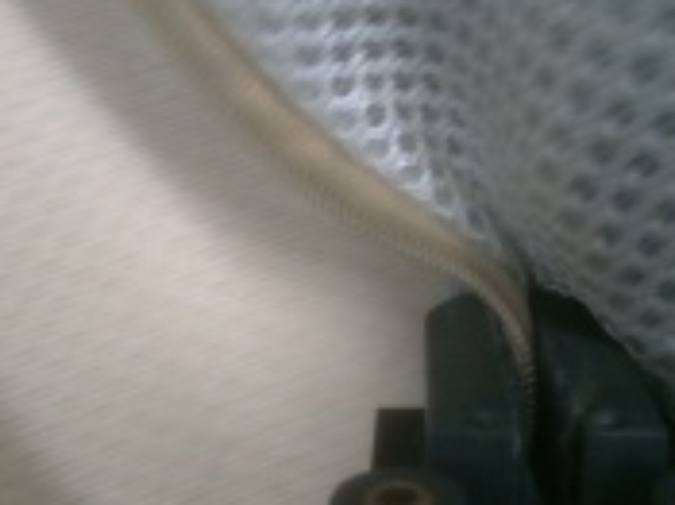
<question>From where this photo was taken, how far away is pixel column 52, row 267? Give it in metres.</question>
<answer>Pixel column 52, row 267 sits about 0.114 metres away.</answer>
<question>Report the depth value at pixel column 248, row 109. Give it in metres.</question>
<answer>The camera is 0.108 metres from pixel column 248, row 109.</answer>
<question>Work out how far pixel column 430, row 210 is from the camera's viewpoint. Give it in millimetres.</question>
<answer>108 millimetres.</answer>
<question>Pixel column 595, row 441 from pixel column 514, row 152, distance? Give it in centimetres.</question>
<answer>Looks like 3.4 centimetres.</answer>
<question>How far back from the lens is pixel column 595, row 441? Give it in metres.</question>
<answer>The camera is 0.073 metres from pixel column 595, row 441.</answer>
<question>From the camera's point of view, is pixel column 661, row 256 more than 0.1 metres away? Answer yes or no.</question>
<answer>no</answer>
